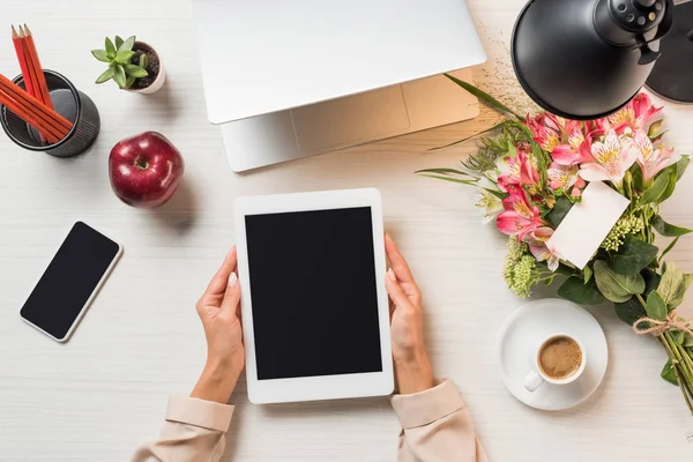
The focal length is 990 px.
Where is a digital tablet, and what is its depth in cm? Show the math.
Pixel: (314, 296)
Edges: (307, 194), (321, 397)
Size in the image = √((321 - 307)² + (397 - 194)²) = 203 px
True size ≈ 23.6 cm
Distance = focal length × true size / size in the image = 990 × 23.6 / 203 = 115.1 cm
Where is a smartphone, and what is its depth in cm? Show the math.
Pixel: (71, 282)
Edges: (41, 330), (101, 233)
Size in the image = √((101 - 41)² + (330 - 233)²) = 114 px
True size ≈ 13.4 cm
Distance = focal length × true size / size in the image = 990 × 13.4 / 114 = 116.4 cm
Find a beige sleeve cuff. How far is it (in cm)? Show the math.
Pixel: (427, 404)
Edges: (396, 414), (459, 395)
Size in the image = √((459 - 396)² + (414 - 395)²) = 66 px
True size ≈ 7.5 cm
Distance = focal length × true size / size in the image = 990 × 7.5 / 66 = 112.5 cm
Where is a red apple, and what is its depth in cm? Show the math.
Pixel: (146, 170)
Edges: (131, 205), (159, 133)
Size in the image = √((159 - 131)² + (205 - 133)²) = 77 px
True size ≈ 8.6 cm
Distance = focal length × true size / size in the image = 990 × 8.6 / 77 = 110.6 cm
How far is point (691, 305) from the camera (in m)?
1.15
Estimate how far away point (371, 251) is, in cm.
114.2
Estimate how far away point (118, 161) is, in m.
1.10
